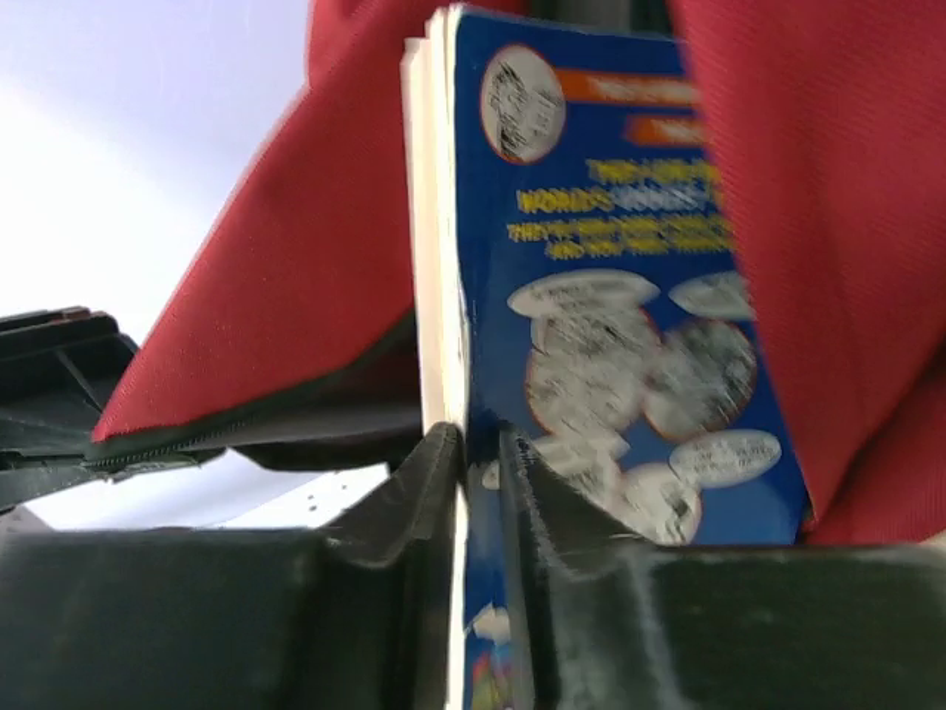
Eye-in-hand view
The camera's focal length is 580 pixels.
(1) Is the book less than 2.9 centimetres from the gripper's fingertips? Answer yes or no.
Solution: No.
